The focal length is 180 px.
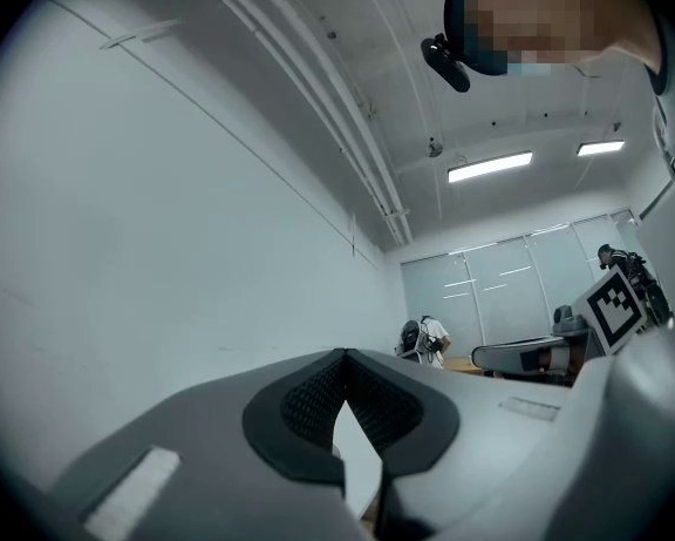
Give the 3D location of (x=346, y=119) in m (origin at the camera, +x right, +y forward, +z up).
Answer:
(0.066, 1.163, 1.219)

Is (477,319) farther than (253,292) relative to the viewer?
Yes

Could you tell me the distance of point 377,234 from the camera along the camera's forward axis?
2.923 m

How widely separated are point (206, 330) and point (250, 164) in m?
0.865

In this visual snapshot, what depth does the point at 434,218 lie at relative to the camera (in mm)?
2693

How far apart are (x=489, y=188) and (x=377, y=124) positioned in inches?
84.41

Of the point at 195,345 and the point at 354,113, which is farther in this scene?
the point at 354,113

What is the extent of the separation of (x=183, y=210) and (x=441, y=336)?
215.5cm

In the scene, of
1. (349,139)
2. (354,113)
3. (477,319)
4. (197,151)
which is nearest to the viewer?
(197,151)

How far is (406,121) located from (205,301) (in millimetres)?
2763

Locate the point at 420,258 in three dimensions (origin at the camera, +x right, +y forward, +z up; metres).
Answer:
(1.309, 2.641, 0.185)

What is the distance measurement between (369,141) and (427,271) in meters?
2.021

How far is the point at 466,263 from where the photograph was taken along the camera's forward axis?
2262 millimetres

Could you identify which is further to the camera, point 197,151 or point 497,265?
point 497,265

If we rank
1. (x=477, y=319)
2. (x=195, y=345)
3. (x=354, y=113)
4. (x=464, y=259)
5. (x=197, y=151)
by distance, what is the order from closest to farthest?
(x=195, y=345) < (x=197, y=151) < (x=354, y=113) < (x=477, y=319) < (x=464, y=259)

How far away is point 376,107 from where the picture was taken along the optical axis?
168.0 centimetres

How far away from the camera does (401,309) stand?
2.547m

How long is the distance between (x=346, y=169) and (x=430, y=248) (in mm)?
1745

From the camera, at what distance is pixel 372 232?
264.7 cm

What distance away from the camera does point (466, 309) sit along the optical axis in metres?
2.104

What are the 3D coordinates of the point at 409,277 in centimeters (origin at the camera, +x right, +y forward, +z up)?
(113.7, 266.8, -11.3)

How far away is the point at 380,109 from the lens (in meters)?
1.702

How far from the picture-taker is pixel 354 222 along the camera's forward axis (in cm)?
205.2
